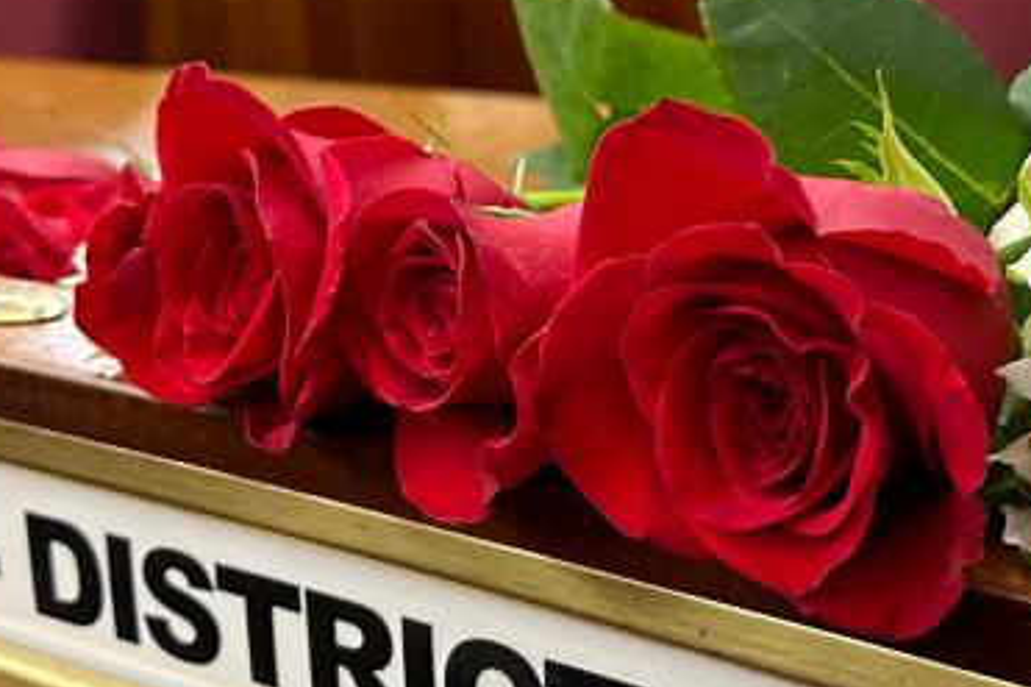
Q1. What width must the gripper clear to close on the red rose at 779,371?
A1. 8 centimeters

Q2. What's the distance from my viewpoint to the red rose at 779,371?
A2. 49 centimeters

